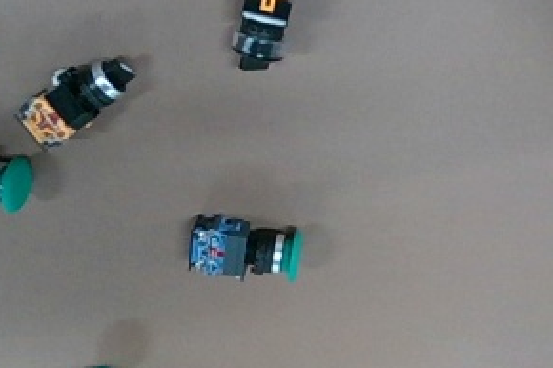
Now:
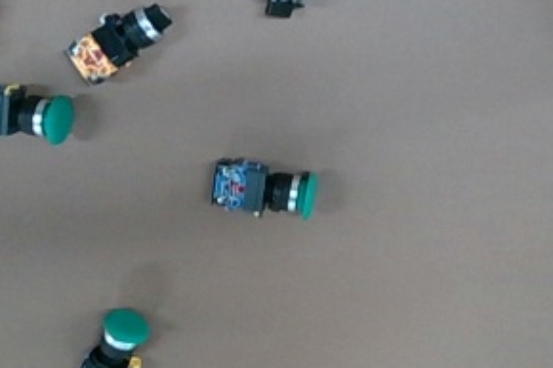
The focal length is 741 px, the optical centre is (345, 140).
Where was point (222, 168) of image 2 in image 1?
[198, 232]
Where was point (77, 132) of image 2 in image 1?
[37, 194]
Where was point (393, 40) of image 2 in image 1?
[384, 88]
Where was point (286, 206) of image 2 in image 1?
[270, 269]
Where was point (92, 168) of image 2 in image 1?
[57, 228]
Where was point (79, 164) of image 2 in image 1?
[42, 225]
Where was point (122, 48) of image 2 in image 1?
[80, 110]
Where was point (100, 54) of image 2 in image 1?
[55, 117]
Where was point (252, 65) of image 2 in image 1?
[227, 118]
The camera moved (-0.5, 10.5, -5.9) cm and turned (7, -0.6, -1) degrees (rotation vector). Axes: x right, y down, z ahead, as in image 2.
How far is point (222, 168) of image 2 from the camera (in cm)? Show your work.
Same point in image 1: (198, 232)
Lens distortion: small
Corrected for the turn = (198, 232) rotated by (-7, 0.6, 1) degrees = (200, 323)
Disparity in y = 323 - 168 = 155 px
Pixels from centre = 323 - 140 = 183 px
Depth = (focal length * move down - pixels from centre * move ahead) / disparity = (741 * 10.5 - 183 * (-5.9)) / 155 = (7780.5 - (-1079.7)) / 155 = 8860.2 / 155 = 57.2 cm
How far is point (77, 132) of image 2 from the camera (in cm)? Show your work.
Same point in image 1: (37, 194)
Lens distortion: small
Corrected for the turn = (37, 194) rotated by (-7, 0.6, 1) degrees = (39, 280)
Disparity in y = 280 - 132 = 148 px
Pixels from centre = 280 - 140 = 140 px
Depth = (focal length * move down - pixels from centre * move ahead) / disparity = (741 * 10.5 - 140 * (-5.9)) / 148 = (7780.5 - (-826)) / 148 = 8606.5 / 148 = 58.2 cm
